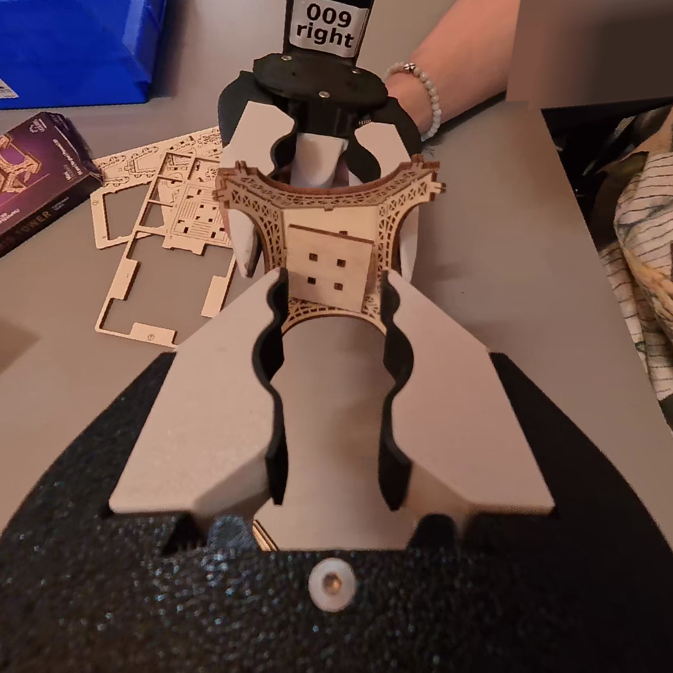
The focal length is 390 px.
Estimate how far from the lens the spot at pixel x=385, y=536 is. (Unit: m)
0.258
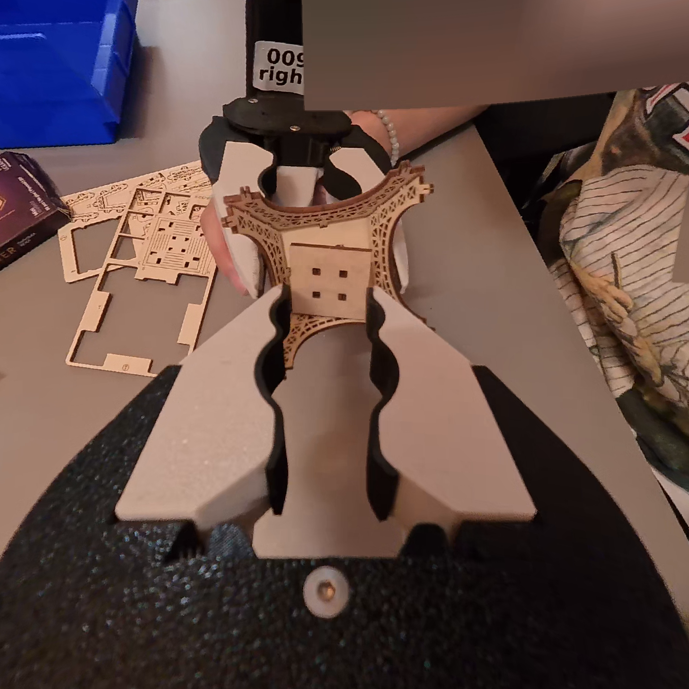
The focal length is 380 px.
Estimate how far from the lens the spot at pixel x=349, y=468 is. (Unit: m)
0.264
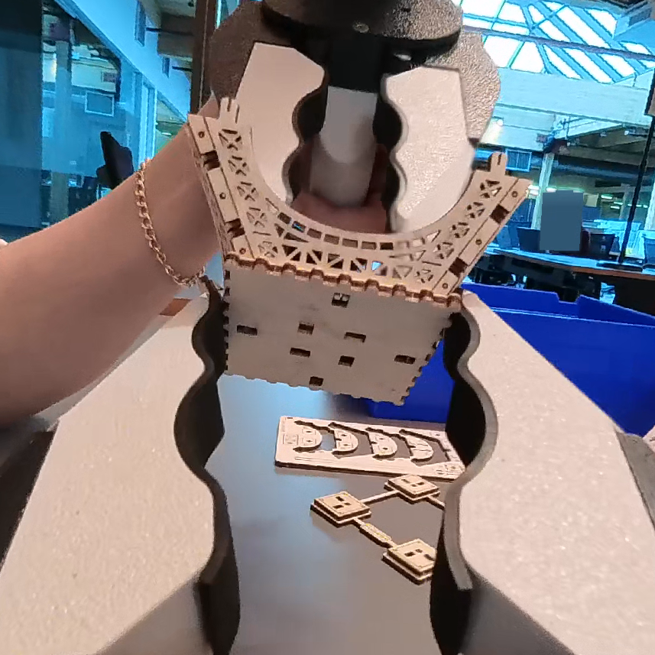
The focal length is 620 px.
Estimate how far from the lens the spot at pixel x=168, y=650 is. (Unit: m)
0.068
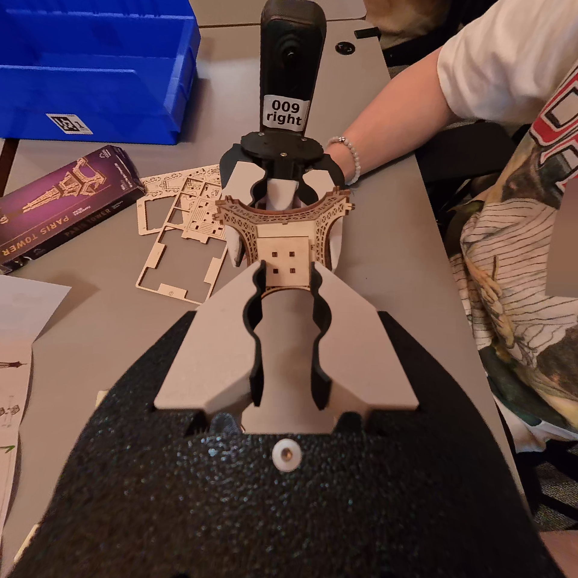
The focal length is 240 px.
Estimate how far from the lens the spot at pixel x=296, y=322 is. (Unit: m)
0.283
